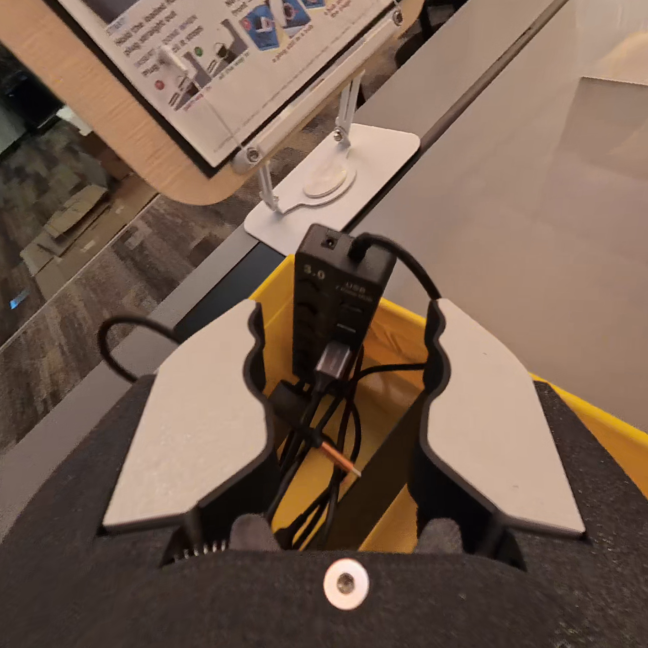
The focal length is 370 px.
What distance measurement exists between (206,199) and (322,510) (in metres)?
0.27

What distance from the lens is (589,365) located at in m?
0.24

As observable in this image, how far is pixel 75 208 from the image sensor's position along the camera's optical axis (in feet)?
9.72

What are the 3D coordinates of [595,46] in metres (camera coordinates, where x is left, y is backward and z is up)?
(-0.275, -0.353, 0.279)

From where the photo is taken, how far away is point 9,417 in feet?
6.44

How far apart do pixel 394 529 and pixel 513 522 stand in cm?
21.6

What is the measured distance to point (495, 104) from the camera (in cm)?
43.0

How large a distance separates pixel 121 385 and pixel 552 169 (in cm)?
53.1

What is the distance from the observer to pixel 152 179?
0.31m

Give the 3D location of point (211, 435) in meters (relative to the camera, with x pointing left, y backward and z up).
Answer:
(0.022, -0.076, -0.023)

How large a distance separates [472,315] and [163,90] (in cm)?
30.4

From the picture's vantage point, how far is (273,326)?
0.975 feet

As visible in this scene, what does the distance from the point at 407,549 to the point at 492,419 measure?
205 millimetres

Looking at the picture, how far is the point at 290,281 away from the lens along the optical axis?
11.46 inches

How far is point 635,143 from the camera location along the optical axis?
0.32 meters

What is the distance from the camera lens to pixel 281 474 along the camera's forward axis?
214mm

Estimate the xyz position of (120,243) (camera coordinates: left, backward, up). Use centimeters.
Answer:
(127.9, -244.4, 50.6)
